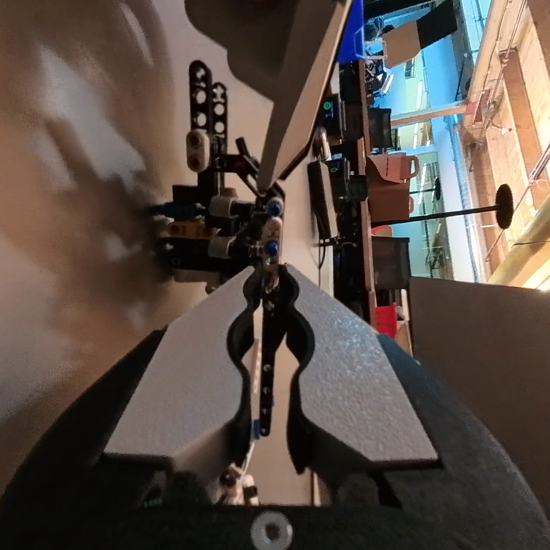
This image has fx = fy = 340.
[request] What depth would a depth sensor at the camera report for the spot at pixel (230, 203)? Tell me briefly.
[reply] 150 millimeters or so.
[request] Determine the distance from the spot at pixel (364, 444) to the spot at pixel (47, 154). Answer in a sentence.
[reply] The distance is about 131 millimeters.
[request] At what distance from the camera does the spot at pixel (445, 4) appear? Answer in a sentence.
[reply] Its depth is about 2369 millimeters.
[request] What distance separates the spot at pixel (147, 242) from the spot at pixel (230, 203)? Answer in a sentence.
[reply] They're about 47 millimeters apart.
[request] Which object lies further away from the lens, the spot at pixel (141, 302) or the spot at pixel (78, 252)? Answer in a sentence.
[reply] I think the spot at pixel (141, 302).
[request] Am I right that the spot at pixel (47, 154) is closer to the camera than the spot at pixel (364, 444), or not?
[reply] No
